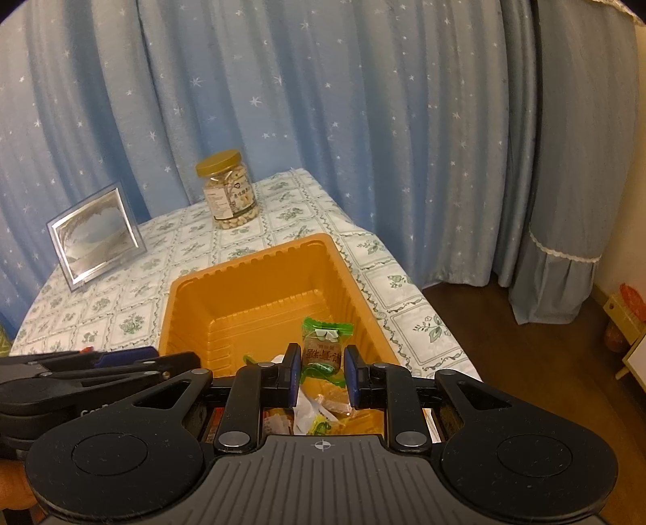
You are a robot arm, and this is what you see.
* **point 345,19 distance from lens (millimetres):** 613
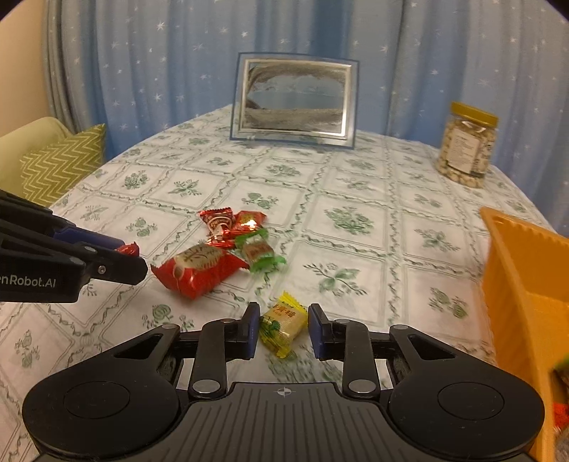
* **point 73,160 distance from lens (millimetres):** 643
